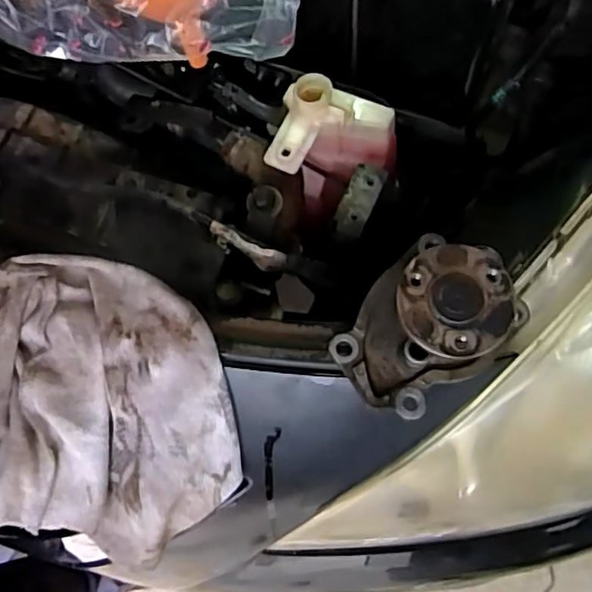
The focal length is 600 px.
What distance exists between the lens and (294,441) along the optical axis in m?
0.369

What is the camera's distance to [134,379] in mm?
355

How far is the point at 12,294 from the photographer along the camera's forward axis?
36.0 centimetres

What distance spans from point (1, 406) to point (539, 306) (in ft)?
1.075

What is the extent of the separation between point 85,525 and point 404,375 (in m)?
0.221

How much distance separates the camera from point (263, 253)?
469 mm

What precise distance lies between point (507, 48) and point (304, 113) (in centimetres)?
33.8

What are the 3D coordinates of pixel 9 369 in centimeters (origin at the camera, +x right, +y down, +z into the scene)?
(-17.1, 4.4, 35.7)

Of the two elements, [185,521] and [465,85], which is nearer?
[185,521]

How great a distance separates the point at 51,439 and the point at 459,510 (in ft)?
1.010

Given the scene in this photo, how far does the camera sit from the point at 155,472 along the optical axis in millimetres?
365

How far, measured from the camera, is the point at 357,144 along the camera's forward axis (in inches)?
20.05

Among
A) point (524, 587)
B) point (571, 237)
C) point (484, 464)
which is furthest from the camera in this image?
point (524, 587)

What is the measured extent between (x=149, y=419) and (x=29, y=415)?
71mm

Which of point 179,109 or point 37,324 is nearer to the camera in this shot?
point 37,324

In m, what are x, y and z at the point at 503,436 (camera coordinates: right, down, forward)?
(0.157, 0.106, 0.453)

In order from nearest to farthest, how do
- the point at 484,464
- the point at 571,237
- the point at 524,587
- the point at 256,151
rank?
the point at 571,237, the point at 484,464, the point at 256,151, the point at 524,587

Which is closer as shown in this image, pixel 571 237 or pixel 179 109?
pixel 571 237

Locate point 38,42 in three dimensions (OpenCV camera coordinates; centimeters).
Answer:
(-15.7, -15.5, 36.6)

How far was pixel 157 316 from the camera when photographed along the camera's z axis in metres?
0.362

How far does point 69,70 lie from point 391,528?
598 millimetres

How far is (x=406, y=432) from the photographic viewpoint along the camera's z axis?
1.202 ft

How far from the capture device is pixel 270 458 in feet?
1.240
